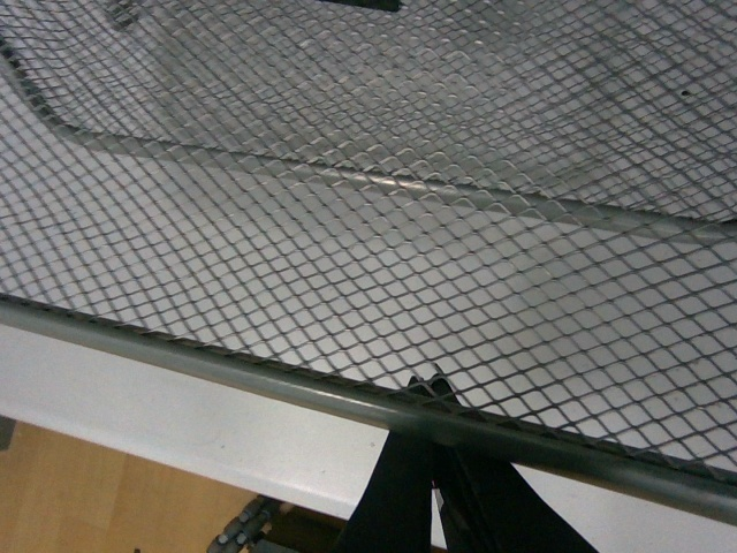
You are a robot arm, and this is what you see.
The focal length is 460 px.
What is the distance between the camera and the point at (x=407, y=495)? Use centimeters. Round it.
7 cm.
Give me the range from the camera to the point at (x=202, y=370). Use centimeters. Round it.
8 cm.
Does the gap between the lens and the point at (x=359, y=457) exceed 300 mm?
No.
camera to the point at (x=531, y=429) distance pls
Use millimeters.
74 mm.
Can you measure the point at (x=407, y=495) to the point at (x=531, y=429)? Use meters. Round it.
0.02 m.
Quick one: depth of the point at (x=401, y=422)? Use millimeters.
76 mm.
